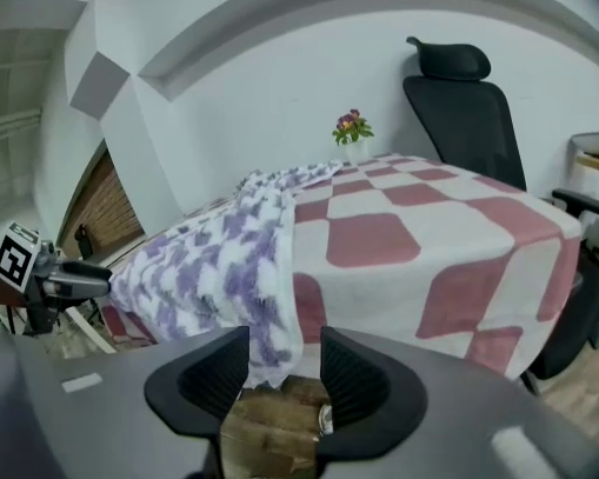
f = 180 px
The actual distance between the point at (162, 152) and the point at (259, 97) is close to 47.8 centimetres.
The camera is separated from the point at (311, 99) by 57.0 centimetres.
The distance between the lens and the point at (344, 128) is 45.5 centimetres.
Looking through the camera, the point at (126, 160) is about 61.0 centimetres away.
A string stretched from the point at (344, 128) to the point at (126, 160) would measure 101.2 centimetres.
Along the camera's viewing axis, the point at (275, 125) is 63.5 centimetres out.
